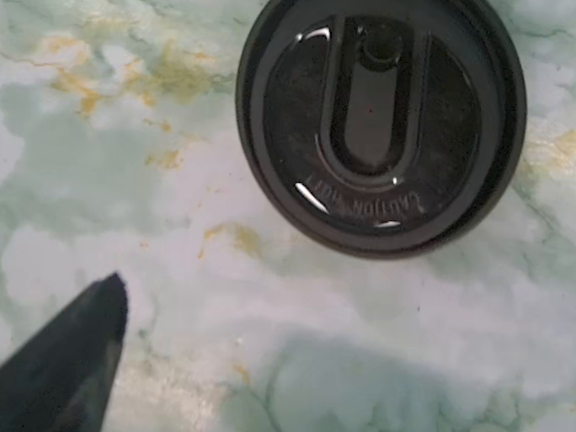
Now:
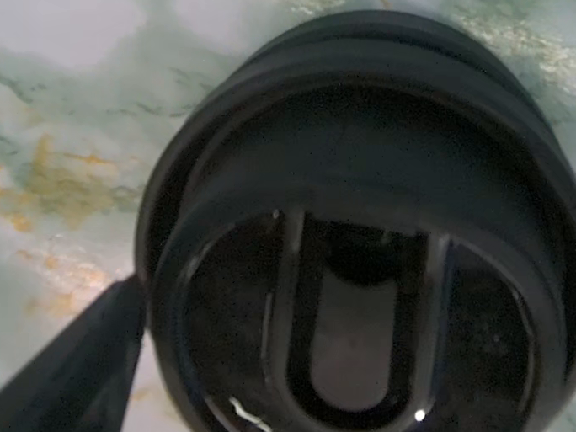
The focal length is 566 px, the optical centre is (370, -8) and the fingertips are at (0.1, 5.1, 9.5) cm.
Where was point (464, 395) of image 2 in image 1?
[435, 152]
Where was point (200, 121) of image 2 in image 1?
out of view
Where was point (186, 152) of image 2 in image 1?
[270, 17]
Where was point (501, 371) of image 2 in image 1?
[458, 134]
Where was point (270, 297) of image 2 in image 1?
[321, 83]
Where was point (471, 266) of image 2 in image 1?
[440, 54]
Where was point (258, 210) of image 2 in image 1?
[319, 19]
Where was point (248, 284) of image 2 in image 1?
[308, 77]
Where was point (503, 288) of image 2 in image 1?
[459, 73]
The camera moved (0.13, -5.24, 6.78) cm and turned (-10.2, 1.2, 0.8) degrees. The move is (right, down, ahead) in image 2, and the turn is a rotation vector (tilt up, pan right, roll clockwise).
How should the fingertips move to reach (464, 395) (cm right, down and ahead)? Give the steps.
Match in image 1: (435, 152)
Lens distortion: small
With the camera's turn undone = (435, 152) rotated by (10.2, -1.2, -0.8) degrees = (423, 46)
Shift in y = 46 − 395 = -349 px
Pixels from centre = 46 − (-8) = 54 px
Depth = (focal length × move down − pixels from centre × move ahead) / shift = (566 × (-5.24) − 54 × 6.78) / (-349) = (-2965.84 − 366.12) / (-349) = -3331.96 / (-349) = 9.5 cm
Right of the camera ≈ 1.6 cm
Down from the camera ≈ 6.4 cm
Offset = (right, down, depth) − fingertips = (1.6, 6.4, 9.5) − (0.1, 5.1, 9.5) = (1.5, 1.3, 0.0) cm
Between the fingers? maybe
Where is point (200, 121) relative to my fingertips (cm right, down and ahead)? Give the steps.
Match in image 1: out of view, so can't triangulate
Estimated depth ≈ 10.8 cm
Right of the camera ≈ -3.2 cm
Down from the camera ≈ 2.3 cm
Offset = (right, down, depth) − fingertips = (-3.2, 2.3, 10.8) − (0.1, 5.1, 9.5) = (-3.3, -2.8, 1.3) cm
Between the fingers? no
